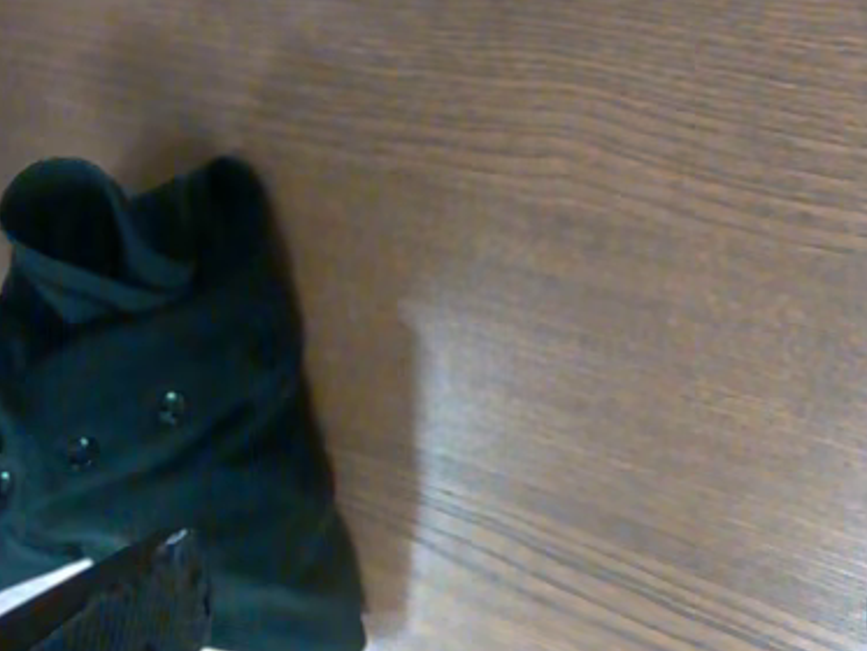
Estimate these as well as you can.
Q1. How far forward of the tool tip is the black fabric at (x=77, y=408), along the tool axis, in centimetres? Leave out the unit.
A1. 17.1

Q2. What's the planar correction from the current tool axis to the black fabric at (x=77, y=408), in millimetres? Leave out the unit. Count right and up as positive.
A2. -179, -89

